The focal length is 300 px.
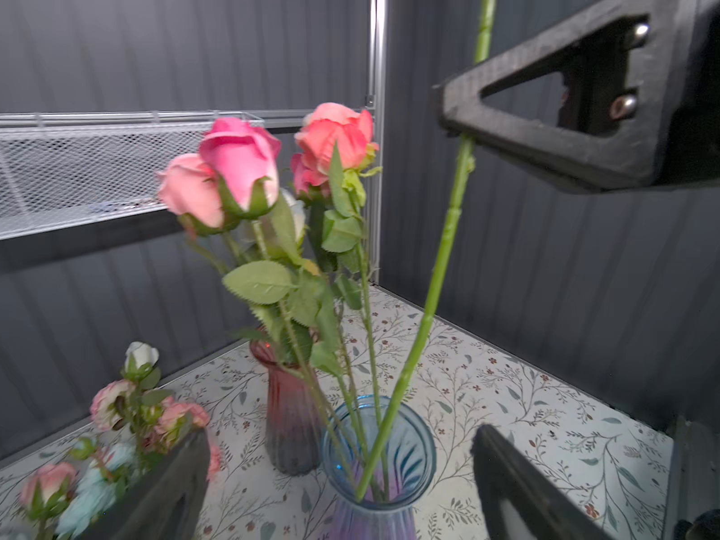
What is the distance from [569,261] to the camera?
0.613m

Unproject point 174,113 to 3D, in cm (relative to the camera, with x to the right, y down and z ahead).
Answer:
(-30.9, -24.2, 48.4)

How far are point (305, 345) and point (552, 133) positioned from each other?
20.2cm

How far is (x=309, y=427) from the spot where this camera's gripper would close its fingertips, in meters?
0.372

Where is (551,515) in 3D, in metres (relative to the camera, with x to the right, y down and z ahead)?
(0.039, 0.047, 0.064)

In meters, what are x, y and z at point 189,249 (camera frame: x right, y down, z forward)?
(-0.346, -0.039, 0.591)

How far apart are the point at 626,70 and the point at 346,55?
733mm

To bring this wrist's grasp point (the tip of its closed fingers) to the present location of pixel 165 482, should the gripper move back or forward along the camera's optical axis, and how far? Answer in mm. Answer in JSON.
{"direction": "back", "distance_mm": 25}

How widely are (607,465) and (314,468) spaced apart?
0.449 m

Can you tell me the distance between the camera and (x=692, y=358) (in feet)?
1.752

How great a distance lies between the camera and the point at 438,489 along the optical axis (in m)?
0.449

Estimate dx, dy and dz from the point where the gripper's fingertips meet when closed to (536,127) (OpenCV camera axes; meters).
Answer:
(0.075, -0.103, 0.028)

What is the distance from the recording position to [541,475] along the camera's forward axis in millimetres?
75

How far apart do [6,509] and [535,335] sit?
0.965 metres

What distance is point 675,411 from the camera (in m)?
0.573

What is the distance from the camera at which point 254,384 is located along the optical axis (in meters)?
0.602

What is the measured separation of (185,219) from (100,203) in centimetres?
31.2

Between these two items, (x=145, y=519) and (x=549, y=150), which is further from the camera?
(x=549, y=150)

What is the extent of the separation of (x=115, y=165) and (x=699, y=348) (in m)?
0.949

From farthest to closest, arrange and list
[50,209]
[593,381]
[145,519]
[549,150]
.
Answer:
[593,381], [50,209], [549,150], [145,519]

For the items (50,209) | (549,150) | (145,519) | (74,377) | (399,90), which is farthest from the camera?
(399,90)

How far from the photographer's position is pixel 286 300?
22.1cm

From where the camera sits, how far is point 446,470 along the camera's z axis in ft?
1.551

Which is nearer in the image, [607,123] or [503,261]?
[607,123]

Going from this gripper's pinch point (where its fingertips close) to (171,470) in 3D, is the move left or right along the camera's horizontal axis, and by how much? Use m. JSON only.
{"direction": "left", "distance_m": 0.040}

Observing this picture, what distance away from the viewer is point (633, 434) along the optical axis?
0.534m
